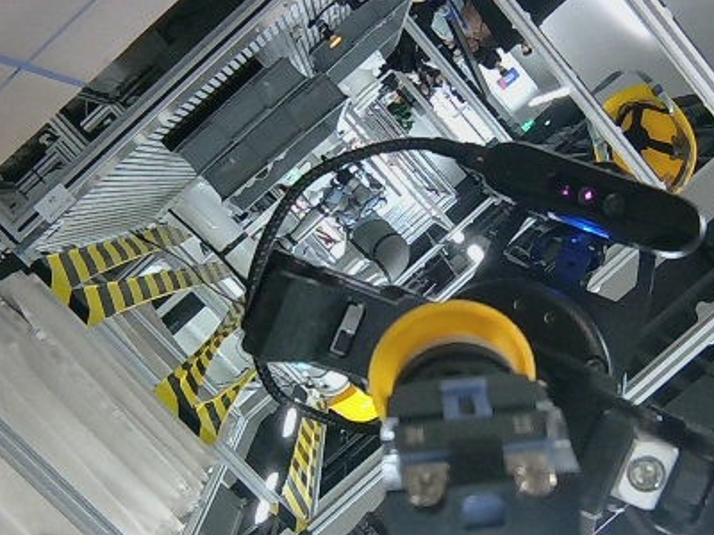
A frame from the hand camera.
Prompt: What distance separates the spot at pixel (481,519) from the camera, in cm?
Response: The spot at pixel (481,519) sits about 12.4 cm away.

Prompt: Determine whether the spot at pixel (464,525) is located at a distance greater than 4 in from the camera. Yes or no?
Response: Yes

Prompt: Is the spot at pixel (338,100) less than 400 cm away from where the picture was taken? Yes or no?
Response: Yes

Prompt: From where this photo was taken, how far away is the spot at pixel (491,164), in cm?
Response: That's 33.8 cm.

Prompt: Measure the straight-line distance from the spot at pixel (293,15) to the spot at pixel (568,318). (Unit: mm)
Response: That's roughly 1825 mm.

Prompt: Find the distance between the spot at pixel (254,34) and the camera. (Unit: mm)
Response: It's 1887 mm away.

